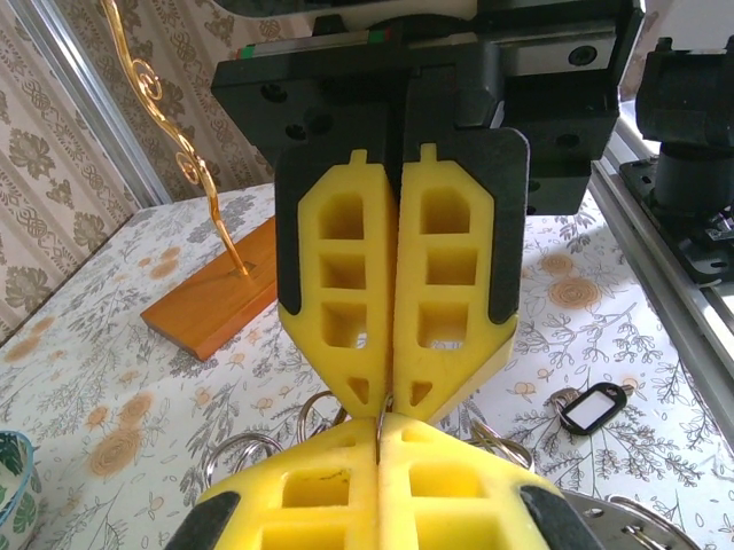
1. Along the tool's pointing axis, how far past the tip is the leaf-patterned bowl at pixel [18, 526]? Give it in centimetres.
Around 11.8 centimetres to go.
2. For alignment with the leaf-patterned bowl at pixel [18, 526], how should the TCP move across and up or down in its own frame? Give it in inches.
Go 9.1 inches left and 7.9 inches down.
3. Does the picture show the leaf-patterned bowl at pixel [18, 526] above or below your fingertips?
In the picture, the leaf-patterned bowl at pixel [18, 526] is below the fingertips.
